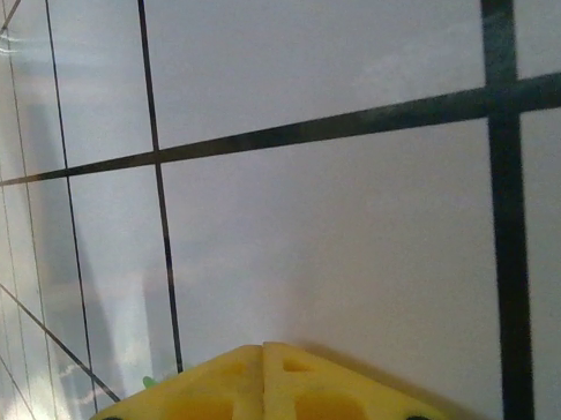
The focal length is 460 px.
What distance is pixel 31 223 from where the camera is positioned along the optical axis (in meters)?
0.287

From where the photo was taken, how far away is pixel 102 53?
0.158 m

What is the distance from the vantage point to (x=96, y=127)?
0.172m

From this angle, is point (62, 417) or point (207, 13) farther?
point (62, 417)

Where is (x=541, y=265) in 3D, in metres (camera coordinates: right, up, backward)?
(0.032, -0.007, -0.058)

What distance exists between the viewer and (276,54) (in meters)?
0.089

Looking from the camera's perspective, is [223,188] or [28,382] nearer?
[223,188]

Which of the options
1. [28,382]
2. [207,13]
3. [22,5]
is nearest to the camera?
[207,13]

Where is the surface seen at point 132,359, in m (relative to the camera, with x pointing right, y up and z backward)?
(-0.057, -0.058, -0.173)

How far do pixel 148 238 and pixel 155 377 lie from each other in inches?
2.00

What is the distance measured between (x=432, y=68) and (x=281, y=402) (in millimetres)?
53

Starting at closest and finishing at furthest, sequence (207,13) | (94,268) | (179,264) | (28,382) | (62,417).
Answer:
1. (207,13)
2. (179,264)
3. (94,268)
4. (62,417)
5. (28,382)

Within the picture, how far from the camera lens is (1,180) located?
1.184ft

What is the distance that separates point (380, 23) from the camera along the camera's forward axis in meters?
0.070

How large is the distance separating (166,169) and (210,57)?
0.126 feet

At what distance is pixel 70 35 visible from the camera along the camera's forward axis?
18.2 cm

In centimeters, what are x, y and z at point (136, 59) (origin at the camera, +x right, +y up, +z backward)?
(-4.4, 4.7, -13.7)

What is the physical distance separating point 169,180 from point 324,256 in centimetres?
6.3

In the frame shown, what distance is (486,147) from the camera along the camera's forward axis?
0.061 meters

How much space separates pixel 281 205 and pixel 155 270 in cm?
6.9

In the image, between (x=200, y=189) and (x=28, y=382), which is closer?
(x=200, y=189)

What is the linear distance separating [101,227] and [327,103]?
0.132 metres

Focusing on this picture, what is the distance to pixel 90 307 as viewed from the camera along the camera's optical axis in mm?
207
